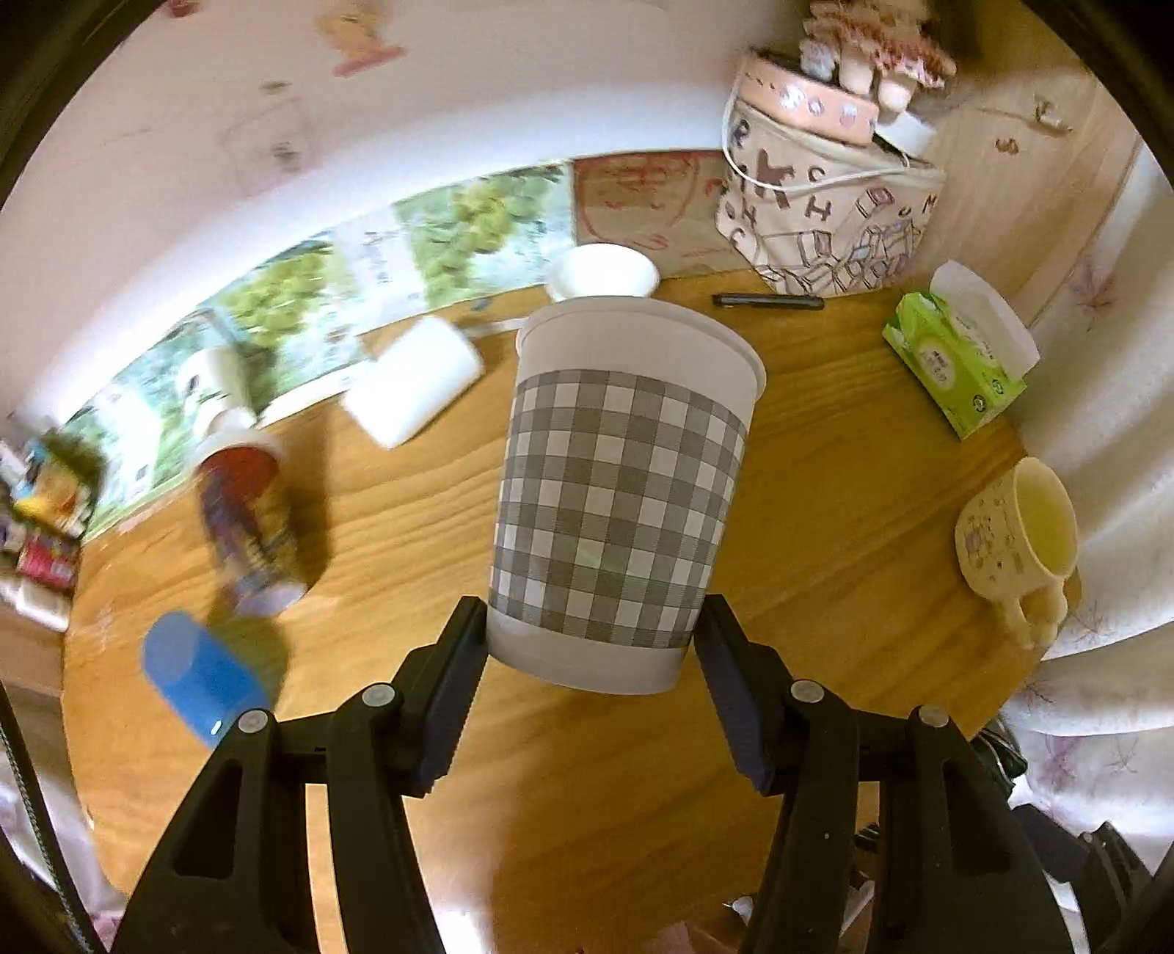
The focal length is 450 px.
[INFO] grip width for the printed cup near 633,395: 0.05 metres
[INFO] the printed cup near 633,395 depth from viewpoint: 0.09 metres
